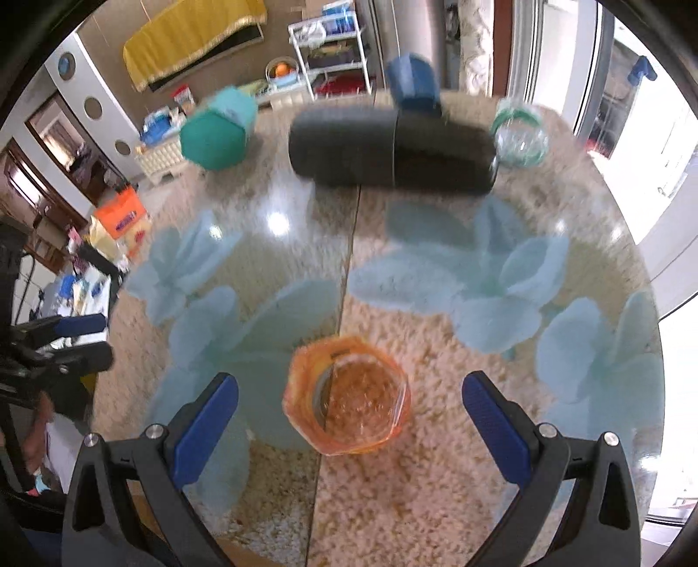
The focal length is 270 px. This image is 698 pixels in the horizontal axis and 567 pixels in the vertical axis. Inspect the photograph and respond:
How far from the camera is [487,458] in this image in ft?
0.448

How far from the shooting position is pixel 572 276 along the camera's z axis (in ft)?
0.564

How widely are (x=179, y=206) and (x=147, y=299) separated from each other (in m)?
0.150

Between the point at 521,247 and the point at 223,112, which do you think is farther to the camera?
the point at 223,112

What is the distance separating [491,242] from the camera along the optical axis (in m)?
0.199

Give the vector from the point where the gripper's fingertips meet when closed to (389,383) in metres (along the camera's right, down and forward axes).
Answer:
(0.024, 0.021, 0.042)

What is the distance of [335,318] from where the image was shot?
198 mm

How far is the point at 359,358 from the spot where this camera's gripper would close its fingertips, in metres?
0.054

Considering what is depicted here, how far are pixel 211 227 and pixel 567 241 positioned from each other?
37.5 centimetres

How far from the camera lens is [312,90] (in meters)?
1.148

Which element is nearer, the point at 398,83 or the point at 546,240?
the point at 546,240

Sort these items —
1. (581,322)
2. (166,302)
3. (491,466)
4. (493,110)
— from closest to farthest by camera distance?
(491,466) → (581,322) → (166,302) → (493,110)

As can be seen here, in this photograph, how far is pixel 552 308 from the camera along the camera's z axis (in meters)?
0.166

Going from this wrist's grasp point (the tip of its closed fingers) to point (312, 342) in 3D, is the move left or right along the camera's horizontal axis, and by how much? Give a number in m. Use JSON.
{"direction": "left", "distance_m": 0.030}

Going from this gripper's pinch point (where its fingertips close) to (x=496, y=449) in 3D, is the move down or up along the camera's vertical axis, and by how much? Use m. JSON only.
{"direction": "down", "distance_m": 0.018}

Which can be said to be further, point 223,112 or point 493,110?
point 493,110

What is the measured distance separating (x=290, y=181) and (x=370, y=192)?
97 millimetres

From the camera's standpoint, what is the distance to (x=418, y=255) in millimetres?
207

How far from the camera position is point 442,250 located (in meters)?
0.205

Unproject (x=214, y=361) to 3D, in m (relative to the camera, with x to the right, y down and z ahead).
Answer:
(-0.118, 0.055, 0.202)

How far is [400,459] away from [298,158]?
0.809 ft

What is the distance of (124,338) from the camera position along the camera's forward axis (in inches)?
9.35

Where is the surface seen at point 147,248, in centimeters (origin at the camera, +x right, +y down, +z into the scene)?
(-29.2, -6.9, 29.4)

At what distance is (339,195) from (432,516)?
0.282 metres

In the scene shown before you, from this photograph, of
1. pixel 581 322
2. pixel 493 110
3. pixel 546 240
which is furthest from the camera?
pixel 493 110

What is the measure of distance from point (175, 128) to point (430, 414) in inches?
93.01

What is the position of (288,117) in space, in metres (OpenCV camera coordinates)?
(-0.106, -0.295, 0.358)
